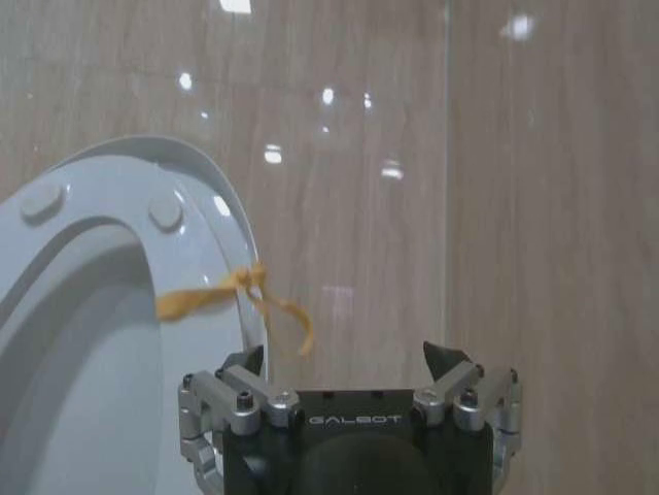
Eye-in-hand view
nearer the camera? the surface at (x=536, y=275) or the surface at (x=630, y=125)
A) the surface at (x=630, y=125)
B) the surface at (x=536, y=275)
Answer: A
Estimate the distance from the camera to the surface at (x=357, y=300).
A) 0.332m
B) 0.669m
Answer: B
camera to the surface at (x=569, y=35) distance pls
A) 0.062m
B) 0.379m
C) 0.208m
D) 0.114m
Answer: B
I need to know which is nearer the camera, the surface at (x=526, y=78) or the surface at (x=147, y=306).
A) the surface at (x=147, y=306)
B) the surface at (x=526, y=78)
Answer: A
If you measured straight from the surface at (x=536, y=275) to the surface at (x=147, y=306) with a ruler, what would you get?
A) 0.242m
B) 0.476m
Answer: B
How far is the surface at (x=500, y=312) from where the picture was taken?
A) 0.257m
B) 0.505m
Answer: B
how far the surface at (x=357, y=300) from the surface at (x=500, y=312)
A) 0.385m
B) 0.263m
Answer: B
